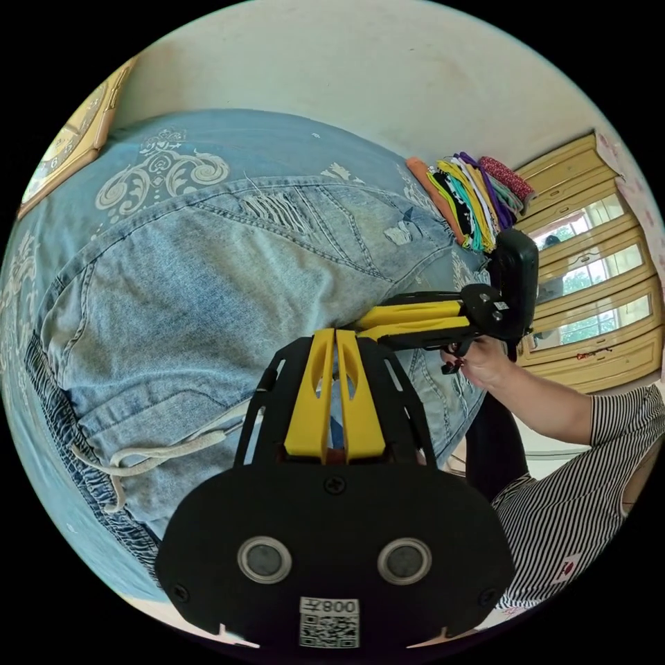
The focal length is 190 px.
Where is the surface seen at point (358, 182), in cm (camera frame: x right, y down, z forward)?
(5.6, -37.8, 38.0)

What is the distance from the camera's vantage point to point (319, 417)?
0.238 ft

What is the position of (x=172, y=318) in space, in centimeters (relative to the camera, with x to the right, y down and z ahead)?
(-16.5, -2.0, 15.5)

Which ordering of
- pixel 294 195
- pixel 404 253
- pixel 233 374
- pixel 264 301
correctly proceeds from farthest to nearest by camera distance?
pixel 404 253
pixel 294 195
pixel 264 301
pixel 233 374

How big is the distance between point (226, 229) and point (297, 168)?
0.225 meters

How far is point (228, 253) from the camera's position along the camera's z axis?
200 millimetres

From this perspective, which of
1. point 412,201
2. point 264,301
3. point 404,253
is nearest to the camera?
point 264,301

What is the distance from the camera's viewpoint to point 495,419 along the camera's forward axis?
42.0 centimetres

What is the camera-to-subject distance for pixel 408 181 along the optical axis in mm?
544

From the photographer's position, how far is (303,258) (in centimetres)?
24.8

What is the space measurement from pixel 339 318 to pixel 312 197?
236 millimetres

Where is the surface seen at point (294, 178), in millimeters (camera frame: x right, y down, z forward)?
(-75, -297, 283)

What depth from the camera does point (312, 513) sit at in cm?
4.0

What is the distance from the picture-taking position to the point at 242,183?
0.230 metres

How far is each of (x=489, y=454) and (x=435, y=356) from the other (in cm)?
37.5

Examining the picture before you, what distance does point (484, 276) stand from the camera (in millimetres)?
594

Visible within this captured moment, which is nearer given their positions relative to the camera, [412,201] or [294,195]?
[294,195]

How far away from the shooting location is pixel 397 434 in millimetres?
66

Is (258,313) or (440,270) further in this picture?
(440,270)

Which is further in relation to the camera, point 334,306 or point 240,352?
point 334,306

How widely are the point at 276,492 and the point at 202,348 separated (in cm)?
16.5

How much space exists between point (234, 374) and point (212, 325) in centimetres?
5.6

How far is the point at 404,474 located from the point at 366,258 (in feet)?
1.062
